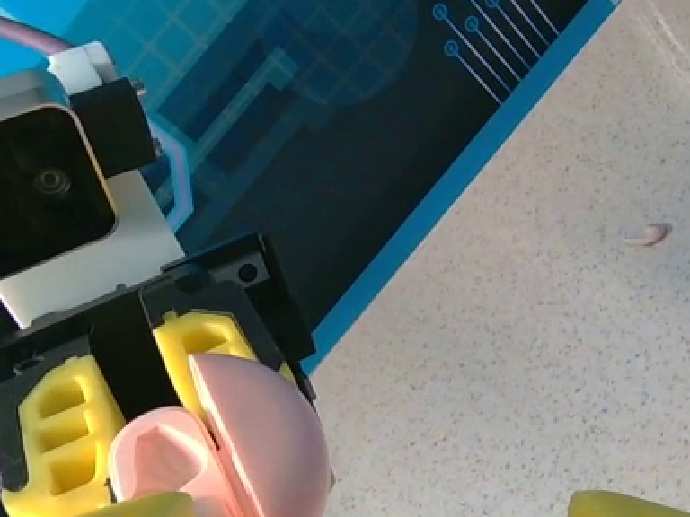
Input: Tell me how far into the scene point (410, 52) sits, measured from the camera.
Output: 798 millimetres
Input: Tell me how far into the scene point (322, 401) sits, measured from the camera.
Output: 736 millimetres
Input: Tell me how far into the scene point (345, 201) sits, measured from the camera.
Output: 827 millimetres
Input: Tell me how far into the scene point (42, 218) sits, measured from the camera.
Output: 178 millimetres
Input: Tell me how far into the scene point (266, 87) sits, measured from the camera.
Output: 757 millimetres
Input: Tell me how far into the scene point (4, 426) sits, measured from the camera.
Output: 163 millimetres
